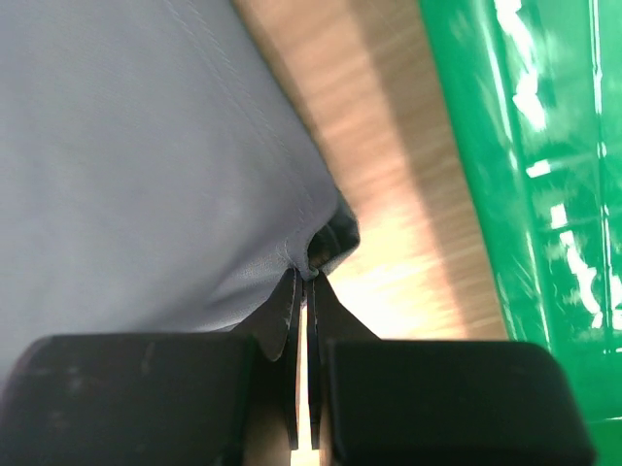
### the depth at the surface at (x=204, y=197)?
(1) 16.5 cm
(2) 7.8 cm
1

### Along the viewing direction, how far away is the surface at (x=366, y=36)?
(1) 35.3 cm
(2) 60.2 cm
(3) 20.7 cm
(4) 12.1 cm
4

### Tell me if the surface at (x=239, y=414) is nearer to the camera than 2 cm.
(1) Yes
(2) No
2

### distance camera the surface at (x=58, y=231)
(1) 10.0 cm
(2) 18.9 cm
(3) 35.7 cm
2

